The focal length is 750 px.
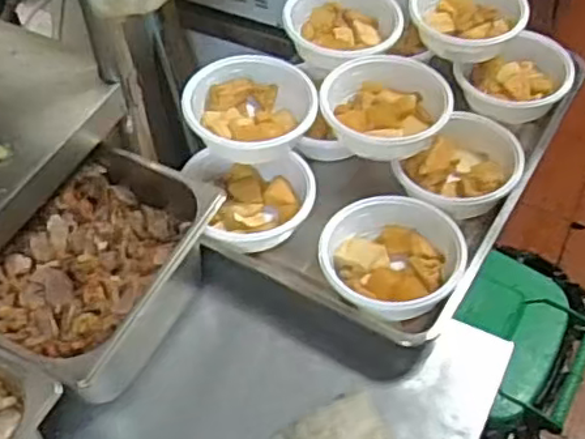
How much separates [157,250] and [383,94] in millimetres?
411

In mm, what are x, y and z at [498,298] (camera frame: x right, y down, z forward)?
(360, 138, 1307)

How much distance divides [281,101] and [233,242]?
0.748ft

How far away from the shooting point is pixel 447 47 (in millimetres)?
1129

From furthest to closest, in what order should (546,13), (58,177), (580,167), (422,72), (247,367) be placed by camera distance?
(580,167) → (546,13) → (422,72) → (247,367) → (58,177)

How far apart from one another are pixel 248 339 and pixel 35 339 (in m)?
0.255

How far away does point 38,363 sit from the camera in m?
0.706

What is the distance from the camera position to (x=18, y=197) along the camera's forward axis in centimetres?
74.2

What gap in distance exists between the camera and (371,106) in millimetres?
1021

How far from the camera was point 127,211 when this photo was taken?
34.20 inches

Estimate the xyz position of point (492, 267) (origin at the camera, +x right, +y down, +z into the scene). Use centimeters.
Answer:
(35.6, 8.5, 132.5)

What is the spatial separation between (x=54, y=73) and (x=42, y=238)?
0.181 m

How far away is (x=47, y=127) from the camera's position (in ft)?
2.560

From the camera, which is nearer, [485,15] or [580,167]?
[485,15]

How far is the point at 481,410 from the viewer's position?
2.718ft

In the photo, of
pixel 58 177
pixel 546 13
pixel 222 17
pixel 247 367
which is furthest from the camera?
pixel 546 13

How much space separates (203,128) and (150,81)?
475 mm

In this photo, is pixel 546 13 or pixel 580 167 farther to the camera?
pixel 580 167

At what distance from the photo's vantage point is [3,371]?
2.385 feet

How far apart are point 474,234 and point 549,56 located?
1.143 feet

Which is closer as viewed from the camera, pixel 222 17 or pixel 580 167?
pixel 222 17

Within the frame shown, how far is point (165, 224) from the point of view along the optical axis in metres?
0.898

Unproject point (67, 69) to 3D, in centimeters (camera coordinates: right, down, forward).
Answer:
(-24.8, -16.5, 84.2)
